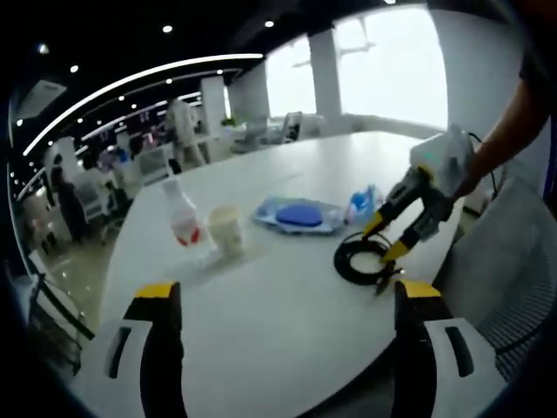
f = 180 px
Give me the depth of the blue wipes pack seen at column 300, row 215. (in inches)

16.8in

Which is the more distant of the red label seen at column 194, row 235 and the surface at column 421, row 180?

the red label seen at column 194, row 235

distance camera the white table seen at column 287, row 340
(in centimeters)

19.1cm

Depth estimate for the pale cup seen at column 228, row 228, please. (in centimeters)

30.6cm

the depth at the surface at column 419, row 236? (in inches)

7.6in

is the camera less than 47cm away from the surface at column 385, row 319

yes

